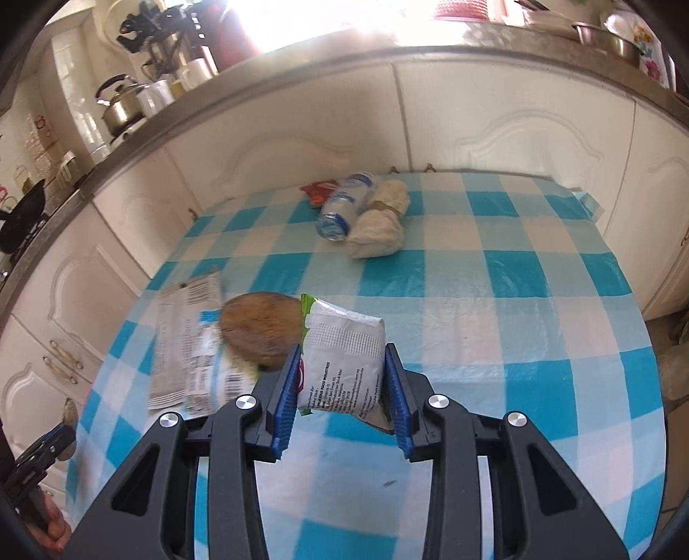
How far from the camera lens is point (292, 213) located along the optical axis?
1.111ft

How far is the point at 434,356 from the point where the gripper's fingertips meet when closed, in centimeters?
7.0

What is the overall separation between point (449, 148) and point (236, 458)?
0.389 meters

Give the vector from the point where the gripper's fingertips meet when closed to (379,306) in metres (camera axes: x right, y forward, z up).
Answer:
(0.024, 0.078, 0.021)

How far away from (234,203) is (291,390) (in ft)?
1.356

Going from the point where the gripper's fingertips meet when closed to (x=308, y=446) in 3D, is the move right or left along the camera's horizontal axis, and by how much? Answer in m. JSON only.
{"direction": "left", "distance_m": 0.025}

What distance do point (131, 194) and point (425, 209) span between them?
2.079ft

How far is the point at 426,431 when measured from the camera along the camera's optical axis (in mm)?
70

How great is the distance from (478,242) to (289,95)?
11.90 inches

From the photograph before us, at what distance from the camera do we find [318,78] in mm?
263

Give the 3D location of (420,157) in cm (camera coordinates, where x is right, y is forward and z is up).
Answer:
(10.4, 33.4, 18.1)

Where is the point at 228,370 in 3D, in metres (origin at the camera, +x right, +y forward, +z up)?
(-0.085, 0.172, -0.061)

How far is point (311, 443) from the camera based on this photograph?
144 millimetres

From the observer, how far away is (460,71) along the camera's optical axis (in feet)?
0.732

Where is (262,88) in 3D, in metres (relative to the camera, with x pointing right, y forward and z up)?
(-0.115, 0.277, 0.271)

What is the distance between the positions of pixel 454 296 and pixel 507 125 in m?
0.269

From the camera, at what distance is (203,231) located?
0.379m

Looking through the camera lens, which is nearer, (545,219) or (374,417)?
(374,417)

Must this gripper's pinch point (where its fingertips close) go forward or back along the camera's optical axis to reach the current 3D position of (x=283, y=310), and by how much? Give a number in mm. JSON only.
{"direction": "forward", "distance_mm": 67}

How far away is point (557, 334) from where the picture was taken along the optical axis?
149 millimetres

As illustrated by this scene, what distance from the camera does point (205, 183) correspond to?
1.367 feet

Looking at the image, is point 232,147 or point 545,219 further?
point 232,147

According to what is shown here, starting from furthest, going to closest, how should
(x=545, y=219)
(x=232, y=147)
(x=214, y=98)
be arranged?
(x=232, y=147) > (x=214, y=98) > (x=545, y=219)

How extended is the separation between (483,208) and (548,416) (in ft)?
0.745

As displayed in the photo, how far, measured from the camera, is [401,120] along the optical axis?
0.971 ft

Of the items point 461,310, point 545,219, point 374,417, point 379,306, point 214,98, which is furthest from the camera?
point 214,98

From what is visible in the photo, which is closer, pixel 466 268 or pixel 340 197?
pixel 466 268
